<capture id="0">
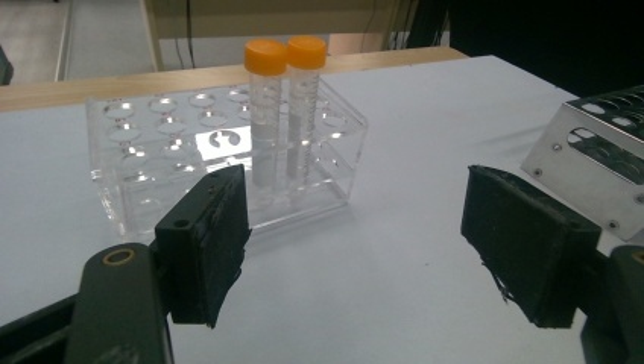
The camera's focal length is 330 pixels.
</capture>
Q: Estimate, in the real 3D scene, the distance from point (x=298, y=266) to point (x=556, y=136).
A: ~25.5 cm
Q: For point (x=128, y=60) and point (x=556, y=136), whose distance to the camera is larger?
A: point (x=128, y=60)
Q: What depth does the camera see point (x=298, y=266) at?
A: ~21.2 cm
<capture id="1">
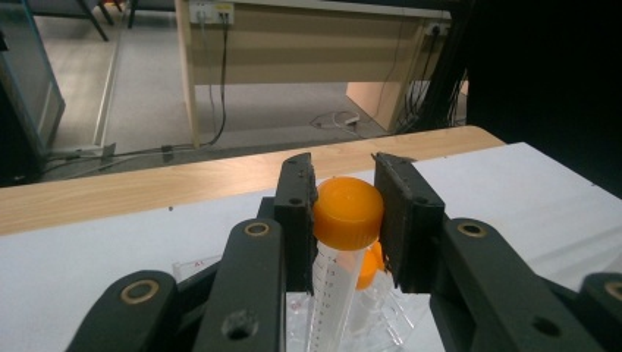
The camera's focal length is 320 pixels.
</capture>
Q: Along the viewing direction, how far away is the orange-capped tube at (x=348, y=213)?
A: ~9.5 cm
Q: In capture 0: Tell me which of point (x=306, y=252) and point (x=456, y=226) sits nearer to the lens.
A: point (x=306, y=252)
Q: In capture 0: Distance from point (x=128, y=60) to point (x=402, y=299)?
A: ~218.7 cm
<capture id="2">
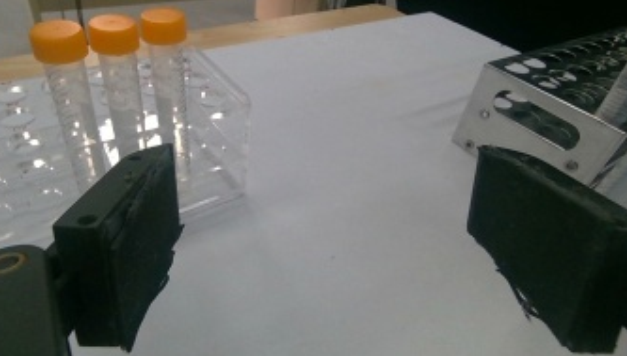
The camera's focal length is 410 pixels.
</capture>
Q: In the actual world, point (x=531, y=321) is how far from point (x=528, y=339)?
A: ~1.3 cm
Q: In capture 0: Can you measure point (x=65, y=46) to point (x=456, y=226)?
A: ~247.8 cm
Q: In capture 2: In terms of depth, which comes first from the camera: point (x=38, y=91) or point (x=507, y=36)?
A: point (x=38, y=91)
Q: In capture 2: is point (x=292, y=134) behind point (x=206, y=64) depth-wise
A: yes
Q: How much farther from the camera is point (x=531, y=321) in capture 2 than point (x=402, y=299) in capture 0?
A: 3.3 cm
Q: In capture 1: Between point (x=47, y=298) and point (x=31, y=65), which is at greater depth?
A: point (x=31, y=65)
